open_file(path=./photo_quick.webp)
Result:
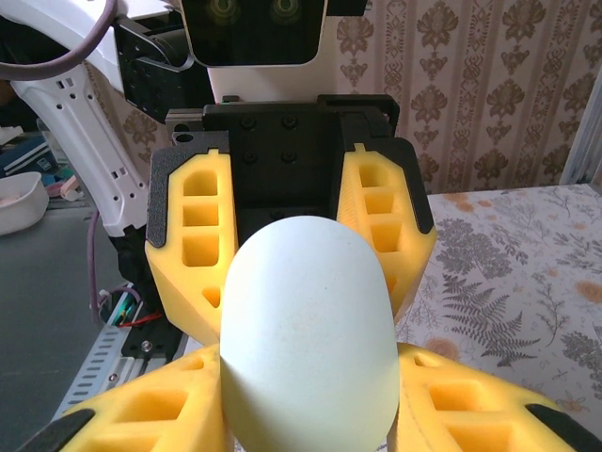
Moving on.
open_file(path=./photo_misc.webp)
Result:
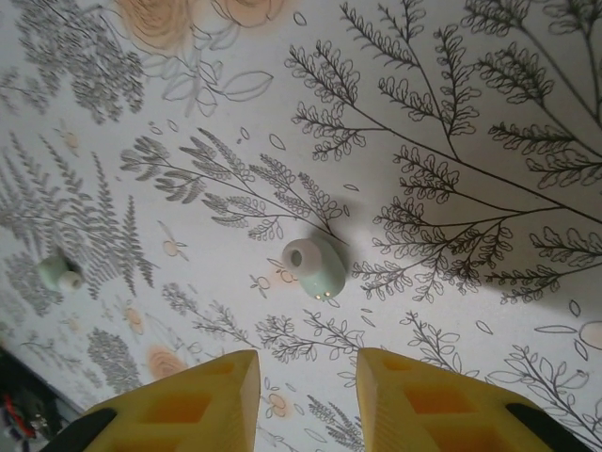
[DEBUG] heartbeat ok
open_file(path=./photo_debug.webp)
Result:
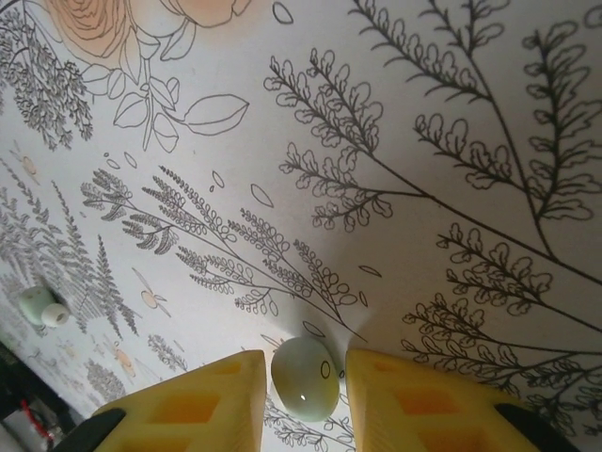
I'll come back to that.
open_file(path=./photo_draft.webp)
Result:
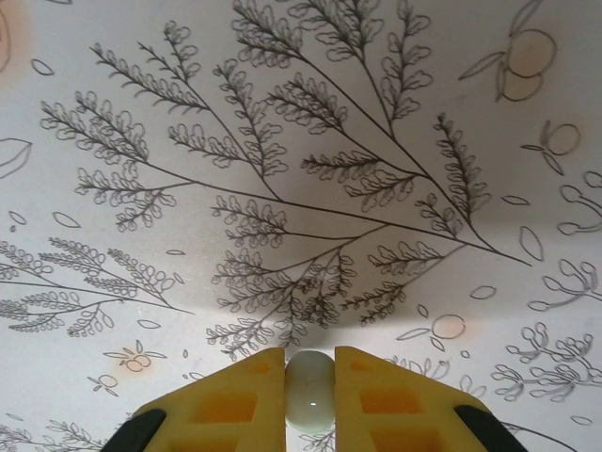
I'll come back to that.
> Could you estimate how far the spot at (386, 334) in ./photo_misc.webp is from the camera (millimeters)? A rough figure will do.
~128 millimetres
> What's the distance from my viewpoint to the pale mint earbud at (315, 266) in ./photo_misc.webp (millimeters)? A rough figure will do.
~116 millimetres
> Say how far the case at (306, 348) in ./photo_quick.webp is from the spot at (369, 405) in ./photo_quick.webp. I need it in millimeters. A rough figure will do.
~17 millimetres
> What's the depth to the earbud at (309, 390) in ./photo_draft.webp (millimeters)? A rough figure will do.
~88 millimetres
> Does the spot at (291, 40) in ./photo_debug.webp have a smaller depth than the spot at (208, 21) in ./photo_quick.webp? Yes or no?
Yes
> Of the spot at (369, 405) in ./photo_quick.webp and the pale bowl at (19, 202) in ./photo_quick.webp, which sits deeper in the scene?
The pale bowl at (19, 202) in ./photo_quick.webp
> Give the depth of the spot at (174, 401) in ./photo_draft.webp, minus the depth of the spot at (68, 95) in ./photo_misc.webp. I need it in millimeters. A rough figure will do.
-102 millimetres
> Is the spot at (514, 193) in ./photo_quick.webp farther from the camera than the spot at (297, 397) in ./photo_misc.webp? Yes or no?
Yes
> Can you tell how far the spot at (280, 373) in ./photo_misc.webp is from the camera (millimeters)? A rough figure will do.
~164 millimetres
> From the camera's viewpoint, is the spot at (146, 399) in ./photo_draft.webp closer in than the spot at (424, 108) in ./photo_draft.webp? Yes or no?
No
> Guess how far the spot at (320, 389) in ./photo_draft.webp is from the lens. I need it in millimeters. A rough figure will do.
~88 millimetres
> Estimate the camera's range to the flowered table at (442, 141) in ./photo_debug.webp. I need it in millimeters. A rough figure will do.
~58 millimetres
